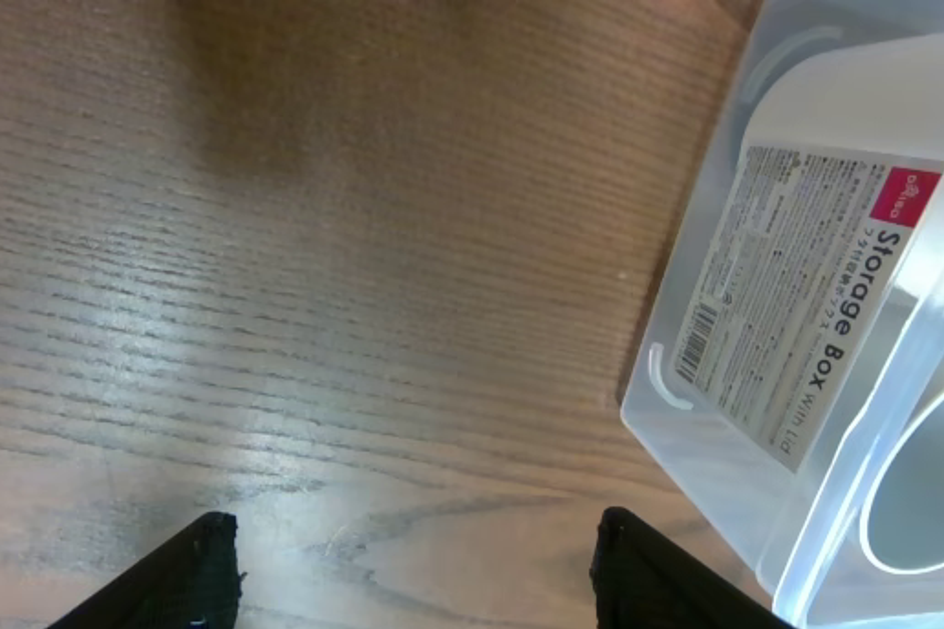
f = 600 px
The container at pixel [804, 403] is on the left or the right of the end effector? Looks like right.
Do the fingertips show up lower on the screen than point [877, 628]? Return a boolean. False.
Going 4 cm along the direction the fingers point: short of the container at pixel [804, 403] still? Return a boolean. True
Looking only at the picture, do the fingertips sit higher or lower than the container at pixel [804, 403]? In the picture, the fingertips appear lower than the container at pixel [804, 403].
